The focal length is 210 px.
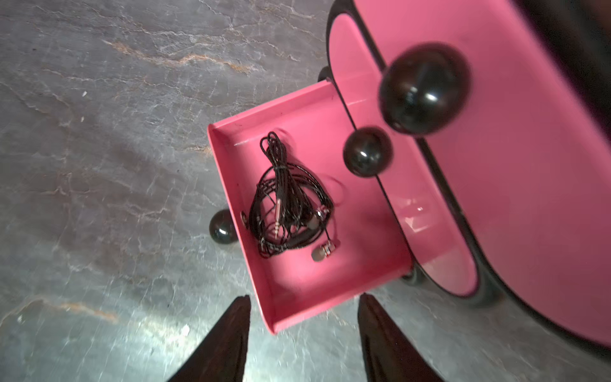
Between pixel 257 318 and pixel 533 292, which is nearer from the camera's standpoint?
pixel 533 292

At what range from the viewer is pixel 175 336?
0.632 ft

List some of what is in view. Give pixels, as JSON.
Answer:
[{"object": "bottom drawer", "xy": [228, 172]}]

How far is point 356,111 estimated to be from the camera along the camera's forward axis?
6.30 inches

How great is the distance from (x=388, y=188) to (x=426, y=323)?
0.470 feet

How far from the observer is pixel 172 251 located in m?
0.21

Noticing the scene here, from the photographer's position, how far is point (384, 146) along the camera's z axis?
0.415 ft

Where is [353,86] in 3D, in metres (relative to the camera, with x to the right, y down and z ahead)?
(0.037, -0.066, 0.151)

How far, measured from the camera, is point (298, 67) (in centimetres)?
25.9

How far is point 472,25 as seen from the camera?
2.65 inches

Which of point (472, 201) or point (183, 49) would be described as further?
point (183, 49)

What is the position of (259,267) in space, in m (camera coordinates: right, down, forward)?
(-0.036, 0.064, 0.182)

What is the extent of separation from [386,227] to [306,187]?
0.09 meters

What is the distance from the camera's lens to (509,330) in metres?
0.21

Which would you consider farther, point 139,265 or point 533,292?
point 139,265

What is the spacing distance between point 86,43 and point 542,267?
0.42 metres

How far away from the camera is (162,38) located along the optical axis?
0.850 feet

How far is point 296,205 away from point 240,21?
0.775ft
